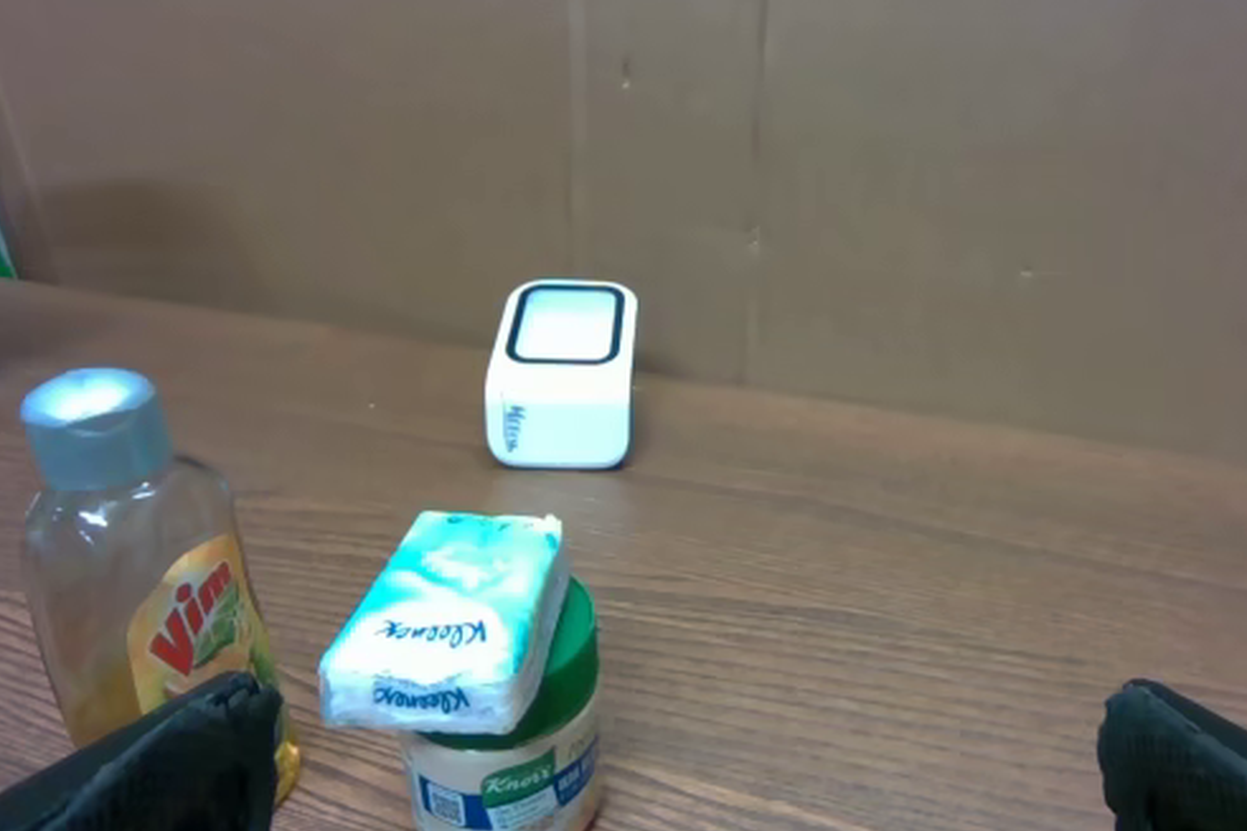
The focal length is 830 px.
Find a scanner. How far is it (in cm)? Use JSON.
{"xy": [567, 372], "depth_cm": 51.1}
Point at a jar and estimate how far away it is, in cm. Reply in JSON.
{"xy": [509, 773], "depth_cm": 24.8}
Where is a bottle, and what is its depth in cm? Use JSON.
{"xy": [133, 585], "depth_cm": 23.5}
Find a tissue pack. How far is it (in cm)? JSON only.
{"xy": [453, 616], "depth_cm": 22.2}
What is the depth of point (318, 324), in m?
0.766
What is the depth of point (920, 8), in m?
0.521
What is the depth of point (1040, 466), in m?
0.552
